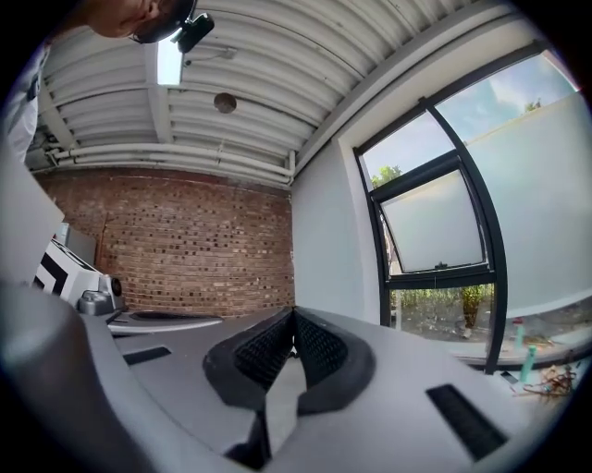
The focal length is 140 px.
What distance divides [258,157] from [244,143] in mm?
298

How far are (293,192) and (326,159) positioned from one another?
2.624ft

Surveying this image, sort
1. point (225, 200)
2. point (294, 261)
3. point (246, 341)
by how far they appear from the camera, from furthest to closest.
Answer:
point (294, 261), point (225, 200), point (246, 341)

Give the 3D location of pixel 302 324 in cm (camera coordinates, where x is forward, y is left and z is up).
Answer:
(9.1, -0.5, -6.3)

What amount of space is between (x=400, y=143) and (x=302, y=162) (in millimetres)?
1209

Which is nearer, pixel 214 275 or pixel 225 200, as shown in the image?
pixel 214 275

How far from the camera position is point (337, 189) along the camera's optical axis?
1319mm

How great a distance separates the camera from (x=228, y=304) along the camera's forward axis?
1.453m

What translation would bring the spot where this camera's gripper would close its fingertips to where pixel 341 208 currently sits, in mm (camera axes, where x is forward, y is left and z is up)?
(1146, -436, 327)

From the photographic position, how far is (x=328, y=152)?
4.801 feet

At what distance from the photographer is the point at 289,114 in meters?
1.295

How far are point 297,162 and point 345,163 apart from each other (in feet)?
2.784

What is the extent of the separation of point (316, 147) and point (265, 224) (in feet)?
3.981

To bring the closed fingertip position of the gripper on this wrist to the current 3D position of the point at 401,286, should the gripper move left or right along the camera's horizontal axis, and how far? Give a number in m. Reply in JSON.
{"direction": "right", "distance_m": 0.869}

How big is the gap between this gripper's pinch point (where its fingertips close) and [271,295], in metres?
1.787

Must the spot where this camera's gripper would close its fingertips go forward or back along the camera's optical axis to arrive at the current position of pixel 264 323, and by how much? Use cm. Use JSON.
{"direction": "back", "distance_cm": 2.6}

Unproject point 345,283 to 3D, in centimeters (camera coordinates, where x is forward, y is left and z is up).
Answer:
(114.1, -43.0, -39.4)

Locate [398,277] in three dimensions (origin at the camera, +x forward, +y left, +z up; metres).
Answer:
(0.990, -0.853, -0.333)

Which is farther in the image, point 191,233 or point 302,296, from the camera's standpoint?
point 302,296

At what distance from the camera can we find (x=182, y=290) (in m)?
1.243

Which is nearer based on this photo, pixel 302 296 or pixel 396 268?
pixel 396 268

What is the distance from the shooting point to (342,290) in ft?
3.792

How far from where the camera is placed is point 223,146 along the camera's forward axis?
5.207 ft

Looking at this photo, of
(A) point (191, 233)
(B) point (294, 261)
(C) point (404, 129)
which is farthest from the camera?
(B) point (294, 261)

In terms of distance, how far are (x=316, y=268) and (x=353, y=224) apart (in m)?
0.653

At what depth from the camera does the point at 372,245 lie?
3.767 ft

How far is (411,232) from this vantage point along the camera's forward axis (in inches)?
43.22
